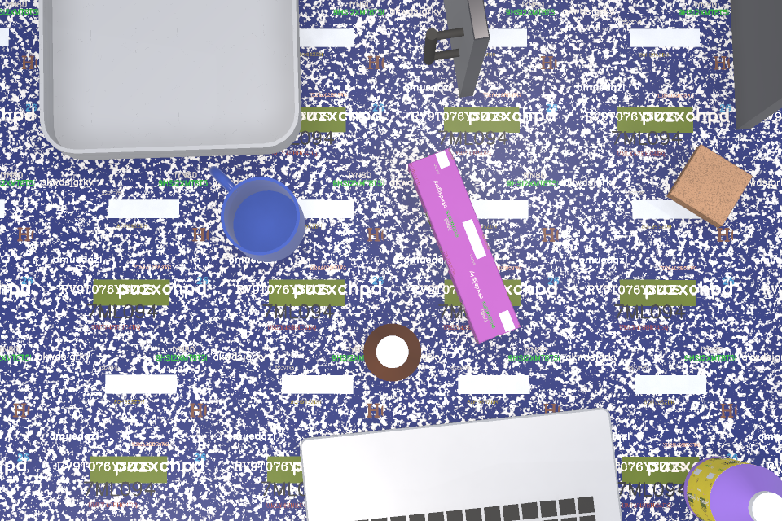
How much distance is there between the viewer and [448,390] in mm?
1377

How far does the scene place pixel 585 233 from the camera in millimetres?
1390

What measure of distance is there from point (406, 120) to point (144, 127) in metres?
0.273

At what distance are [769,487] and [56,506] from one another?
0.701 m

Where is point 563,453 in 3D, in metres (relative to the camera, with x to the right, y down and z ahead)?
(0.175, 0.196, 1.360)

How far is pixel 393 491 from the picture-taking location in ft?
4.451

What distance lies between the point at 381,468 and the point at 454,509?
8.5cm

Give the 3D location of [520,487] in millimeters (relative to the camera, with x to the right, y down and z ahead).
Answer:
(131, 229, 1357)

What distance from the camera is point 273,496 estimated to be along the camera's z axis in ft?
4.488

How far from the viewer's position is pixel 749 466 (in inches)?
48.79

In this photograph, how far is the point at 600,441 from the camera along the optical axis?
4.464 feet

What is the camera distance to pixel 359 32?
1.408 m

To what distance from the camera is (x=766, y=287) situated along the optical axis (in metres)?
1.386

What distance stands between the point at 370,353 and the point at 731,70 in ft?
1.611

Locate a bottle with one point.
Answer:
(392, 352)
